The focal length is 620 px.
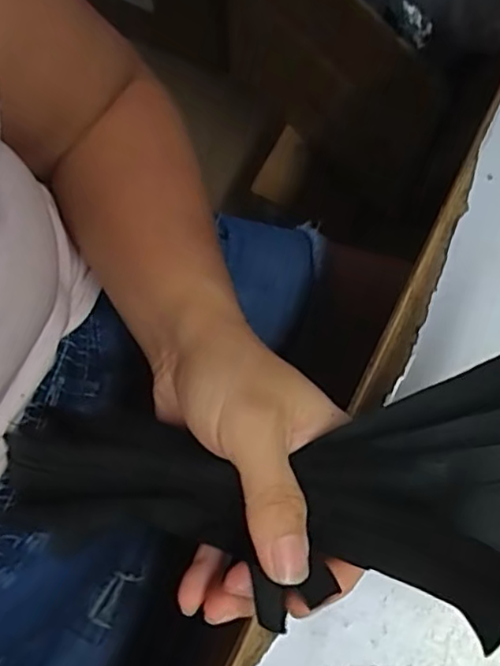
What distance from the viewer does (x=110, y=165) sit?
300 millimetres

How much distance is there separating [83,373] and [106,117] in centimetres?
13.5

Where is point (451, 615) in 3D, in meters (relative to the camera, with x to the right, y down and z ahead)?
(0.080, 0.113, 0.242)

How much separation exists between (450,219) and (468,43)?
379 millimetres

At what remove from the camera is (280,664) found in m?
0.241

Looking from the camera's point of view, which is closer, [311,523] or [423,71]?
[311,523]

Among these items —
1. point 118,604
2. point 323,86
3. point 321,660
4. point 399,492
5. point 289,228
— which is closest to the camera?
point 399,492

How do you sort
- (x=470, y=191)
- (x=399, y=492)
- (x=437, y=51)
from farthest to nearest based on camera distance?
(x=437, y=51)
(x=470, y=191)
(x=399, y=492)

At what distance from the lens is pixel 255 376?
223mm

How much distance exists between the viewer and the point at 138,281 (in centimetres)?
28.3

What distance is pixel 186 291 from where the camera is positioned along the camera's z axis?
26.6 cm

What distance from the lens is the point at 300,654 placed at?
0.242 meters

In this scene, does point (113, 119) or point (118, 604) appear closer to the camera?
point (113, 119)

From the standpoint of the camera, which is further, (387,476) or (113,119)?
(113,119)

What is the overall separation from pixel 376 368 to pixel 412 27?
417 millimetres

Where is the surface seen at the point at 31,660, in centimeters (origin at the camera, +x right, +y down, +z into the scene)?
(-13.7, 20.6, 39.3)

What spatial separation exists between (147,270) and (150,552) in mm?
234

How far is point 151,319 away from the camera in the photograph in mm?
274

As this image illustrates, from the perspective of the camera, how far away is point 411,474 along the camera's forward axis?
0.200 metres

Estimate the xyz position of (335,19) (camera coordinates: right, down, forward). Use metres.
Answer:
(0.084, -0.304, 0.615)

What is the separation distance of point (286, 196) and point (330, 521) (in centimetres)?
68.0

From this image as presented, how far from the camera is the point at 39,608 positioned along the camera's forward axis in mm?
352

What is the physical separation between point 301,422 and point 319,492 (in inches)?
1.06
